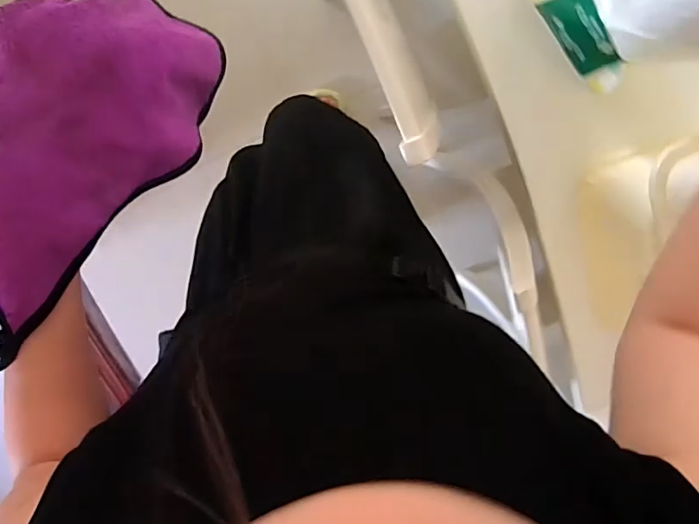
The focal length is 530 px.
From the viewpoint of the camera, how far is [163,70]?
0.325 m

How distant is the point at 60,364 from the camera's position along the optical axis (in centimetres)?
31.2

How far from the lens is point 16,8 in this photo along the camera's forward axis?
0.843 ft

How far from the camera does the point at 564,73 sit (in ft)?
2.034

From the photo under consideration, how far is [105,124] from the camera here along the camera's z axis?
0.306 metres

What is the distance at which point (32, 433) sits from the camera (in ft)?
1.015

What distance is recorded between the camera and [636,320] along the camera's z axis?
0.395 metres

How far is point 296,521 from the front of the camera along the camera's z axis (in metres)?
0.188

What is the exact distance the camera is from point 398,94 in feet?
1.649
